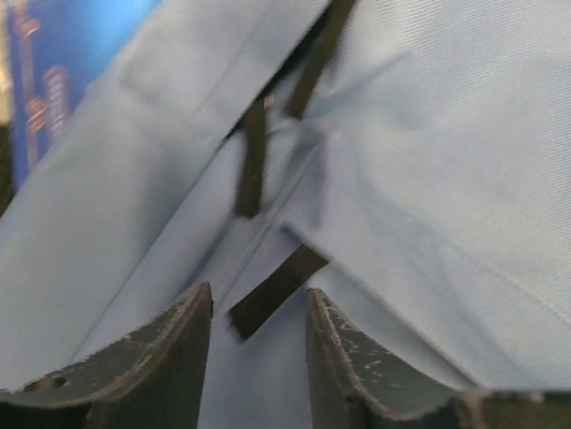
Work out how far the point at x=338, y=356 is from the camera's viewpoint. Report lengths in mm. 90mm.
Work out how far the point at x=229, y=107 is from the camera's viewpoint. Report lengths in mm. 185mm.
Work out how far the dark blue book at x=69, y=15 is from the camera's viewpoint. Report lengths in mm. 203mm.
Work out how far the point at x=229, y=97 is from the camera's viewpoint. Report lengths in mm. 184mm.
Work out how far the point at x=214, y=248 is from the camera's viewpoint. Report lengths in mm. 181mm.
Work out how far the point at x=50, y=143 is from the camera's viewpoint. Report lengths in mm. 206mm.
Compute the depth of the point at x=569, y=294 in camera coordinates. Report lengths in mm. Around 216mm.
